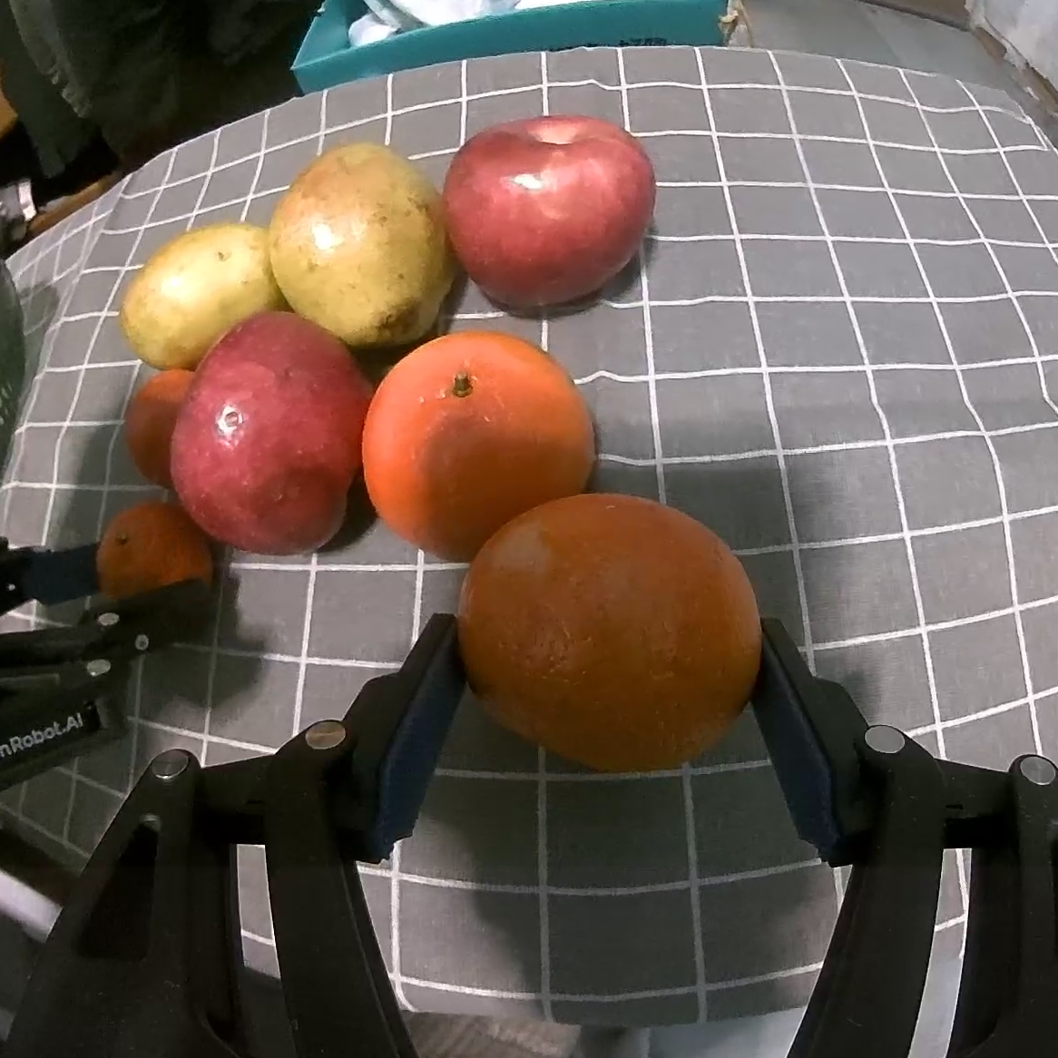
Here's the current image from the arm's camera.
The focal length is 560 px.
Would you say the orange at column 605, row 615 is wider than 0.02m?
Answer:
Yes.
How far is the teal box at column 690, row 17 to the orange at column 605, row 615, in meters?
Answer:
0.449m.
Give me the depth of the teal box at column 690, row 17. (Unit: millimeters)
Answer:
314mm.
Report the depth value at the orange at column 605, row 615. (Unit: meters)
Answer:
0.088m.
